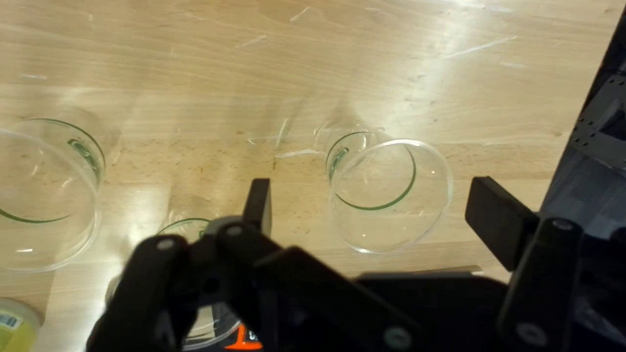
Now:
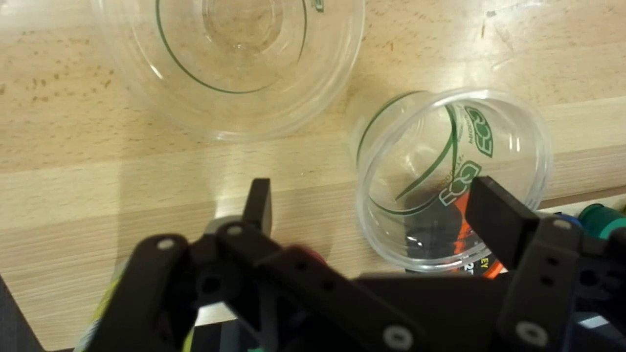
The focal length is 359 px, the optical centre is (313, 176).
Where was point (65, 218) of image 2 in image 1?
out of view
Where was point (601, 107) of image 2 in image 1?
[380, 224]
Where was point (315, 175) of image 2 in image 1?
hidden
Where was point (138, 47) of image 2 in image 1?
out of view
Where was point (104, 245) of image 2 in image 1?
out of view
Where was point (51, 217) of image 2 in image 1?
out of view
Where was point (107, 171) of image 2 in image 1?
out of view
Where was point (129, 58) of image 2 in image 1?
out of view
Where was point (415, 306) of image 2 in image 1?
on the gripper
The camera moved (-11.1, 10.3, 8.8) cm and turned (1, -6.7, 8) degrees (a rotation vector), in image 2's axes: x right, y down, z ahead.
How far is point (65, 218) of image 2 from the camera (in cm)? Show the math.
In image 1: out of view, so can't triangulate
Depth ≈ 27.2 cm
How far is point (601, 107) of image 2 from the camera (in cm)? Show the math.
In image 1: (380, 224)
Lens distortion: small
With the camera's turn undone = (380, 224) rotated by (-1, 6.7, -8) degrees = (431, 219)
Parallax in x = 431 - 601 = -170 px
Pixels from centre = 431 - 313 = 118 px
Depth = (focal length × move right - pixels from centre × move ahead) / parallax = (359 × (-11.1) - 118 × 8.8) / (-170) = (-3984.9 - 1038.4) / (-170) = -5023.3 / (-170) = 29.5 cm
